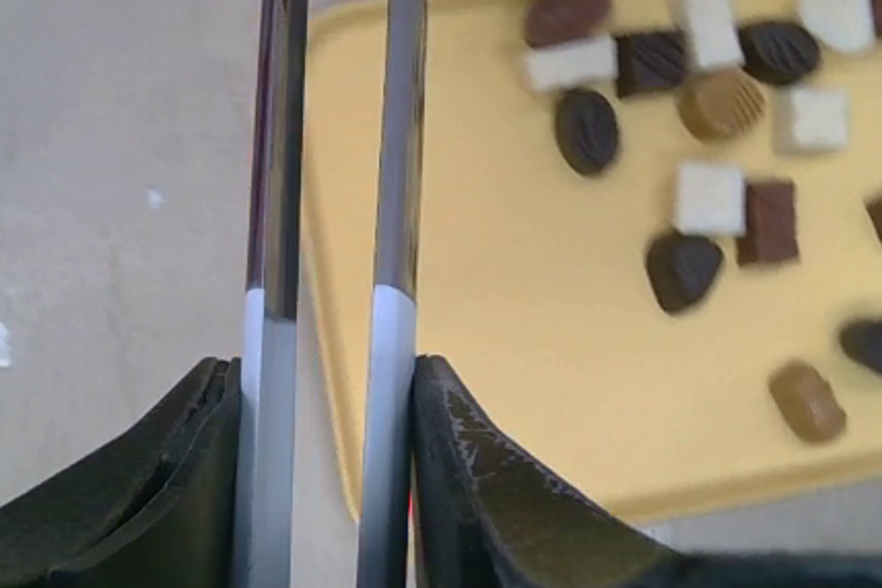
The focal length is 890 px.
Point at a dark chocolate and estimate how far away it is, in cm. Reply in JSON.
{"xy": [584, 110], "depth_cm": 34.5}
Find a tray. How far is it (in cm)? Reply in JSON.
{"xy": [621, 388], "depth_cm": 36.3}
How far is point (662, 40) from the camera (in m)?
0.348
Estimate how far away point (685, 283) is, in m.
0.349
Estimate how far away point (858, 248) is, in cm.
37.2
